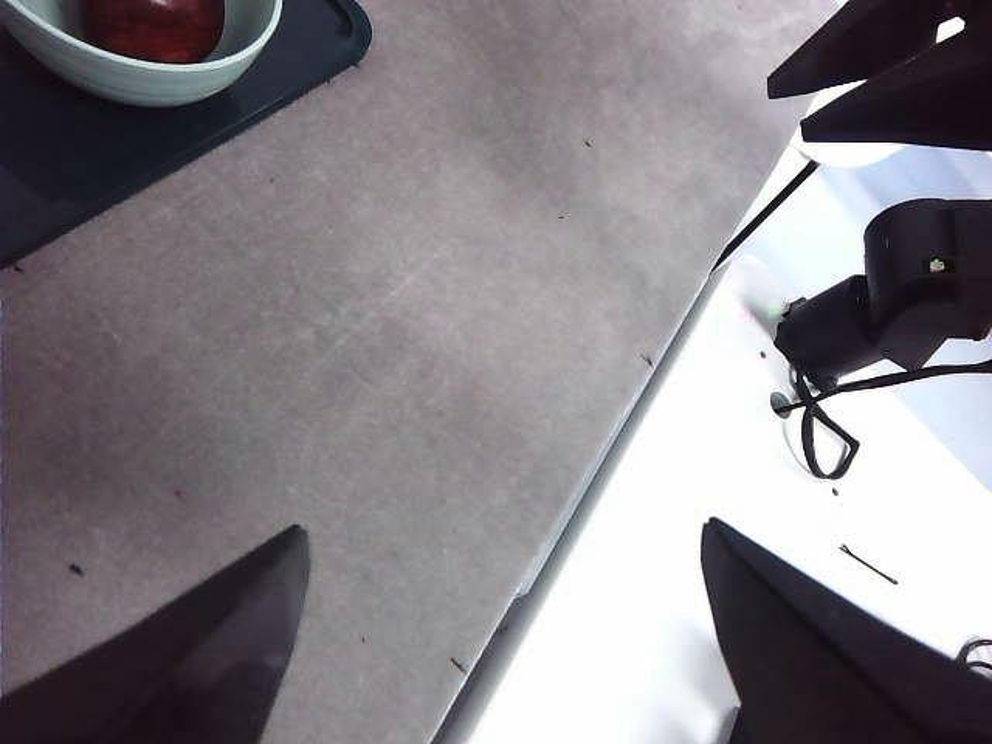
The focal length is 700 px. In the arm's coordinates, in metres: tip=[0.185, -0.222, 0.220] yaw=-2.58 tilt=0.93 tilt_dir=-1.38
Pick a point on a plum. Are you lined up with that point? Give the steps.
Plum: at (152, 24)
Going straight down, the gripper lands at: (290, 657)
Offset right in the picture ≈ -0.107 m
Offset up in the picture ≈ 0.250 m
Picture right, in the arm's axes = (cos(yaw), sin(yaw)) = (cos(-2.58), sin(-2.58)) = (-0.846, -0.533)
Picture up, in the arm's axes = (-sin(yaw), cos(yaw)) = (0.533, -0.846)
Move = offset right × picture right + offset up × picture up = -0.107 × (-0.846, -0.533) + 0.250 × (0.533, -0.846) = (0.224, -0.154) m
Goal = tip + move = (0.185, -0.222) + (0.224, -0.154) = (0.409, -0.376) m
Length of the move = √(0.224² + (-0.154)²) = 0.272 m
Lined up (within 0.02 m)? 0.272 ≥ 0.02, so no
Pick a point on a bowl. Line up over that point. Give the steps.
Bowl: at (171, 76)
Going straight down, the gripper lands at: (290, 657)
Offset right in the picture ≈ -0.090 m
Offset up in the picture ≈ 0.202 m
Picture right, in the arm's axes = (cos(yaw), sin(yaw)) = (cos(-2.58), sin(-2.58)) = (-0.846, -0.533)
Picture up, in the arm's axes = (-sin(yaw), cos(yaw)) = (0.533, -0.846)
Move = offset right × picture right + offset up × picture up = -0.090 × (-0.846, -0.533) + 0.202 × (0.533, -0.846) = (0.184, -0.123) m
Goal = tip + move = (0.185, -0.222) + (0.184, -0.123) = (0.369, -0.345) m
Length of the move = √(0.184² + (-0.123)²) = 0.221 m
Lined up to begin with (within 0.02 m)? 0.221 ≥ 0.02, so no
